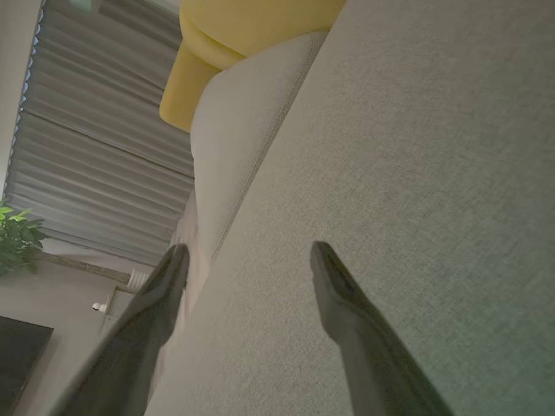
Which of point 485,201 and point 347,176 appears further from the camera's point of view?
point 347,176

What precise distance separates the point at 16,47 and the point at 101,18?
2.966 ft

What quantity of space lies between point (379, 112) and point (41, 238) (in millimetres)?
3628

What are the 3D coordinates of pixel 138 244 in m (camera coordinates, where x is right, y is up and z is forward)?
(-1.897, -0.499, 3.925)

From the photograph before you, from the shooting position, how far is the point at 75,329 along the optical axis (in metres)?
2.601

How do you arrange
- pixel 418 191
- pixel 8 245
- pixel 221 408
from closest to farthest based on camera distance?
pixel 418 191 → pixel 221 408 → pixel 8 245

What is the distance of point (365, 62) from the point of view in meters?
0.271

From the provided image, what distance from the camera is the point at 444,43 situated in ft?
0.641

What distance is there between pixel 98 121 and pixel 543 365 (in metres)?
3.988

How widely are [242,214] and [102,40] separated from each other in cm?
366.6

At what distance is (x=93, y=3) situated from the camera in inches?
100.23

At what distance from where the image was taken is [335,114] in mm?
277

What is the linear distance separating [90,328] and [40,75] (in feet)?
8.894

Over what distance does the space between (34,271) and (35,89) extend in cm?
197.0

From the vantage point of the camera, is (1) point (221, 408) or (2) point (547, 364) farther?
(1) point (221, 408)

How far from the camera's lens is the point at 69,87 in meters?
3.116

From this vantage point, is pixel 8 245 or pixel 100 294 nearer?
pixel 8 245

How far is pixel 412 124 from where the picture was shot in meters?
0.193

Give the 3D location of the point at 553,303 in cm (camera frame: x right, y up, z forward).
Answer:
(9.5, -3.3, 10.8)

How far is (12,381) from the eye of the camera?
1875mm

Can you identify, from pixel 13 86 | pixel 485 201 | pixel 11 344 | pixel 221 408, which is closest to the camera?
pixel 485 201

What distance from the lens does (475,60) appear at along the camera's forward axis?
0.172 m

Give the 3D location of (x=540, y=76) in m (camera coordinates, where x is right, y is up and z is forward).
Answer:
(0.112, 0.056, 0.139)
